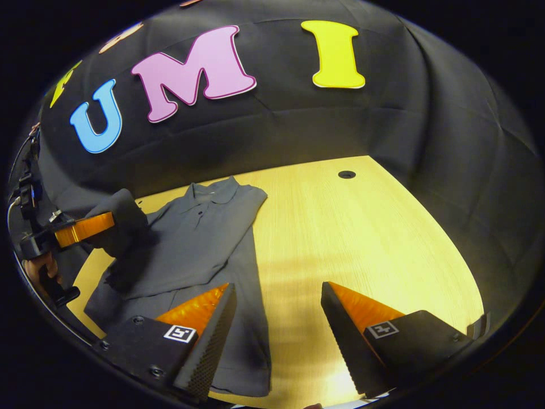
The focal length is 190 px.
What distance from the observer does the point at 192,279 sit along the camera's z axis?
28.7cm

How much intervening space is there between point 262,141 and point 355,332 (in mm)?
580

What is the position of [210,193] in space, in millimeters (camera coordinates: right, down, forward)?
(-196, -39, 561)

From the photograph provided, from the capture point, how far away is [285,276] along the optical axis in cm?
26.9

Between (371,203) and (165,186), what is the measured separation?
73.6 centimetres

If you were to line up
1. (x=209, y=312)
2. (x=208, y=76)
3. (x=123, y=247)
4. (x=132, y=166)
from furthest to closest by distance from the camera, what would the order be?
(x=132, y=166)
(x=208, y=76)
(x=123, y=247)
(x=209, y=312)

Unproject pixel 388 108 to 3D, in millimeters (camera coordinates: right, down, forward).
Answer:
(386, -369, 441)

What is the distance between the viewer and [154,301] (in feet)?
0.81

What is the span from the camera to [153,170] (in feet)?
1.96

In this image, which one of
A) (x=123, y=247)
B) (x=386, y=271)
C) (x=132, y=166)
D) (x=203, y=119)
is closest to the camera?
(x=386, y=271)

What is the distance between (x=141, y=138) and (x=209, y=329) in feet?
2.22

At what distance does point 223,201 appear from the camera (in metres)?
0.51

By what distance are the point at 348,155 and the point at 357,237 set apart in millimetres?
418

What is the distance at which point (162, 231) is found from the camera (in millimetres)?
441

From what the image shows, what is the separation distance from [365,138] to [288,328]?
645mm

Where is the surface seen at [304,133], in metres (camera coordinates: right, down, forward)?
(0.101, -0.255, 0.538)

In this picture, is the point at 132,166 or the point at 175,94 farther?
the point at 132,166

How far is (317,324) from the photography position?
189 mm

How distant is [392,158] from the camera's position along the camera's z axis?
21.76 inches

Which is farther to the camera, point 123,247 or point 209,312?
point 123,247

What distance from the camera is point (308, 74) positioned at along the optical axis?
381 mm

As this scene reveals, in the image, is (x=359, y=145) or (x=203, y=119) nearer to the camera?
(x=203, y=119)

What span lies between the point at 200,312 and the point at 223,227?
30.5 centimetres
